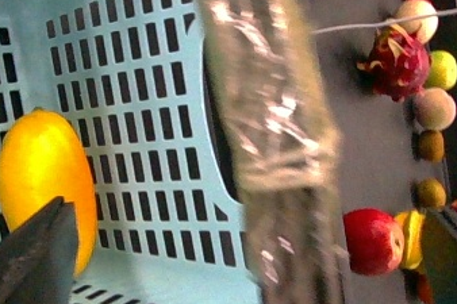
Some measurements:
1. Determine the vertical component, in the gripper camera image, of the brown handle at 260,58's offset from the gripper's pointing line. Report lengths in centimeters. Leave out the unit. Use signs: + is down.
-3.4
